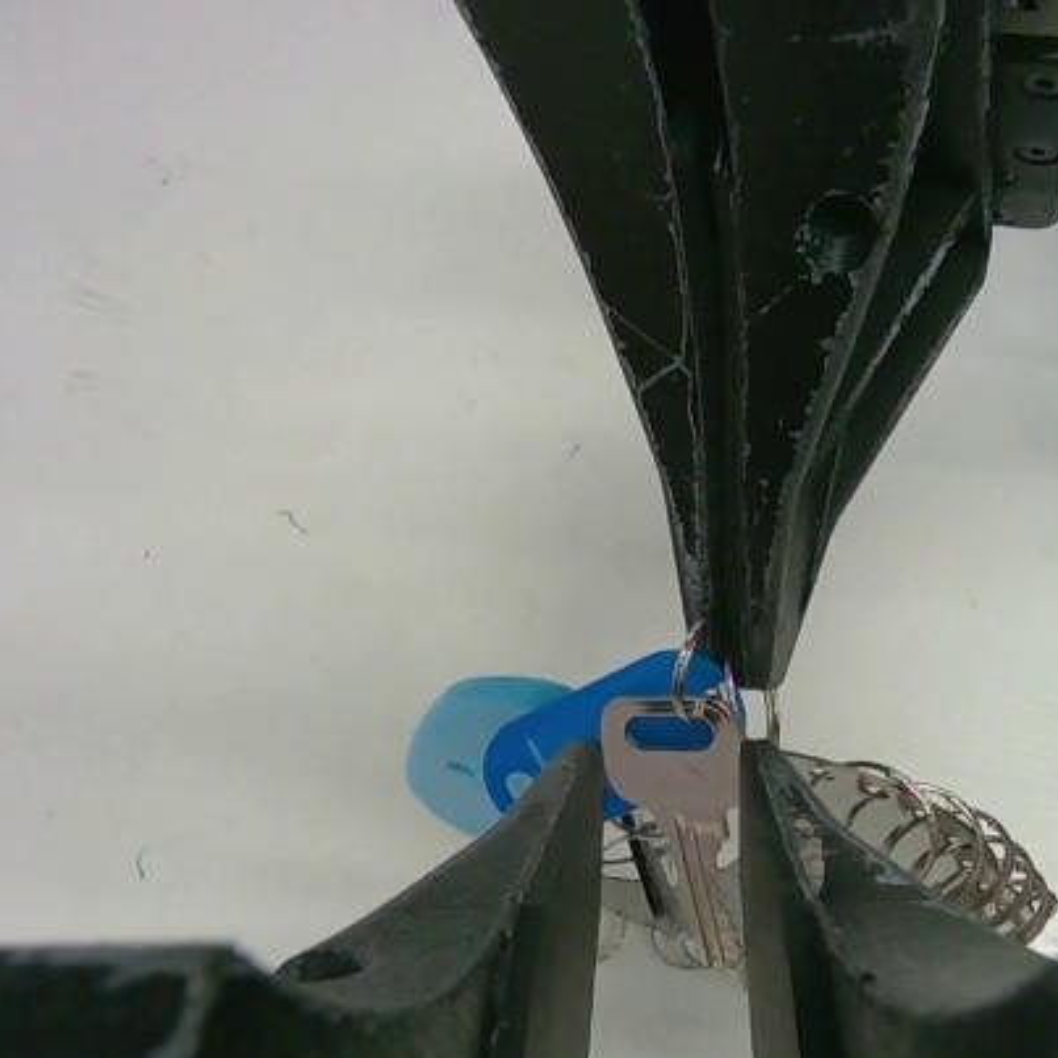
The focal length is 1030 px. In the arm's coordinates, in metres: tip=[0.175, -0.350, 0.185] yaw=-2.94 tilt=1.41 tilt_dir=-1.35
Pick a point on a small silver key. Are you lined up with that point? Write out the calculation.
Small silver key: at (686, 788)
Where the gripper would land if it went straight down: (669, 769)
Gap right in the image ~ 0.003 m
Gap up in the image ~ -0.002 m
Image right, in the arm's axes = (cos(yaw), sin(yaw)) = (cos(-2.94), sin(-2.94)) = (-0.980, -0.200)
Image up, in the arm's axes = (-sin(yaw), cos(yaw)) = (0.200, -0.980)
Move = gap right * image right + gap up * image up = 0.003 * (-0.980, -0.200) + (-0.002) * (0.200, -0.980) = (-0.003, 0.001) m
Goal = tip + move = (0.175, -0.350) + (-0.003, 0.001) = (0.172, -0.349) m
Length of the move = sqrt((-0.003)**2 + 0.001**2) = 0.003 m
Lined up (within 0.02 m)? 0.003 < 0.02, so yes
